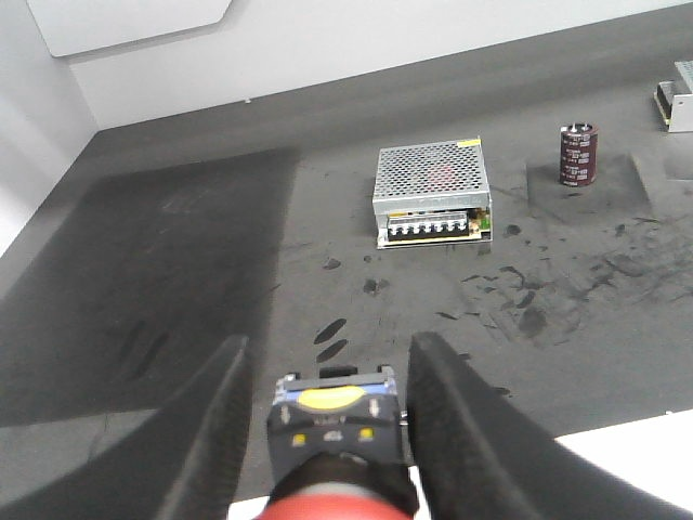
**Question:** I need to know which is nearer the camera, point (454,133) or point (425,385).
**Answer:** point (425,385)

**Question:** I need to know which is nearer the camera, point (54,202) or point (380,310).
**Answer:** point (380,310)

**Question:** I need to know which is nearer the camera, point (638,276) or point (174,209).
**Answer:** point (638,276)

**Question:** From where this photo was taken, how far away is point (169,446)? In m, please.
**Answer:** approximately 0.075 metres

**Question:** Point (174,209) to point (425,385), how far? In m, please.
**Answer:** approximately 0.550 metres

